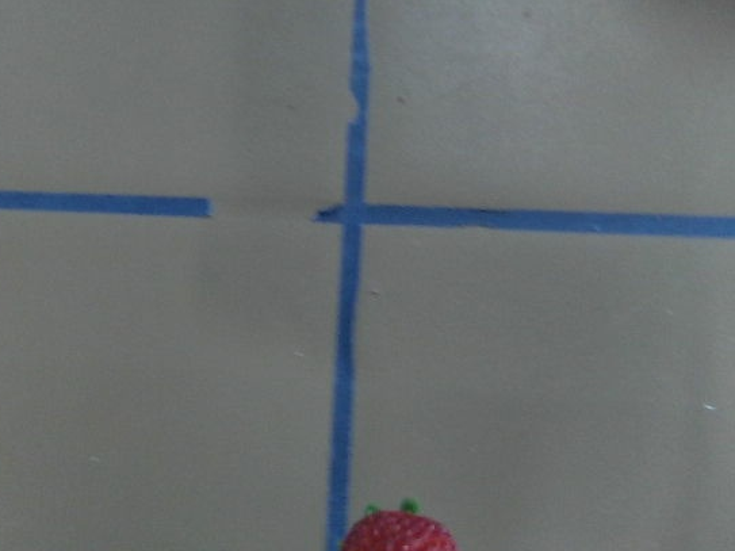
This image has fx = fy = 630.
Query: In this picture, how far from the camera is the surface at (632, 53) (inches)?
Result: 12
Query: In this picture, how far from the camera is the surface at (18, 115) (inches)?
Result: 13
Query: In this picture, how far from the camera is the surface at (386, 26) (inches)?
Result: 12
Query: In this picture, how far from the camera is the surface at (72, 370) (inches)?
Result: 12
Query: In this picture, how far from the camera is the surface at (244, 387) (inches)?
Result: 12
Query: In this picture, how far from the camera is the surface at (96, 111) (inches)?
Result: 13
